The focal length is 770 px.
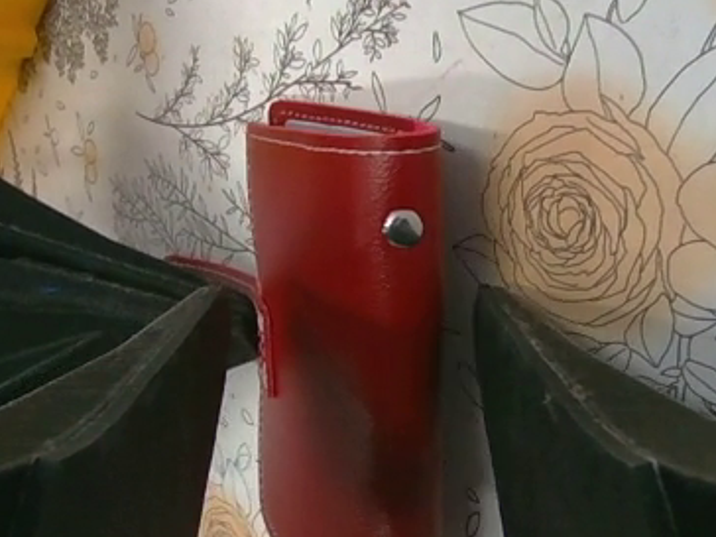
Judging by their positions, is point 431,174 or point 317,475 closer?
point 431,174

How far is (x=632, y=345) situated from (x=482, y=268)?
0.033 m

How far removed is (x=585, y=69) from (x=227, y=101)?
0.356 feet

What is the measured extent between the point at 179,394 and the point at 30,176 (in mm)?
244

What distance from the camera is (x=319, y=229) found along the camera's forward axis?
14.2cm

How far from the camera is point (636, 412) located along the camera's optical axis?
0.288 ft

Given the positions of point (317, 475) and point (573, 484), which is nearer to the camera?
point (573, 484)

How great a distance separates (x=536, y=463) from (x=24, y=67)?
278mm

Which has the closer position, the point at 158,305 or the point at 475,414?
the point at 475,414

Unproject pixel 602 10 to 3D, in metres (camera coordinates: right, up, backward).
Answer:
(0.040, 0.042, -0.123)

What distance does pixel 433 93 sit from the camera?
0.154 metres

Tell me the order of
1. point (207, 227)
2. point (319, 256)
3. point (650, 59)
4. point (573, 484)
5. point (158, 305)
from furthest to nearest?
point (207, 227), point (158, 305), point (319, 256), point (650, 59), point (573, 484)

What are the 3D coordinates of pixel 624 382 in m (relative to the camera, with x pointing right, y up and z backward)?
(0.033, -0.014, -0.098)

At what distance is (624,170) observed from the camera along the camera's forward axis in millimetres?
127

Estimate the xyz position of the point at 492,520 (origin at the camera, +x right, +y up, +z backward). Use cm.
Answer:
(2.8, -5.2, -16.5)

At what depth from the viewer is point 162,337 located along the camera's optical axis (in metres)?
0.115

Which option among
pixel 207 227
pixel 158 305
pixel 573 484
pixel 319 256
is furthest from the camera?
pixel 207 227

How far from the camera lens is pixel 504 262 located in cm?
14.9

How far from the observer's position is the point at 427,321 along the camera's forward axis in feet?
0.475

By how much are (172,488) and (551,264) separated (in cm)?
7.6

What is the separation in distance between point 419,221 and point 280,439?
6.6cm

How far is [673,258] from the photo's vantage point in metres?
0.124

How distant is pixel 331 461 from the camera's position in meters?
0.157
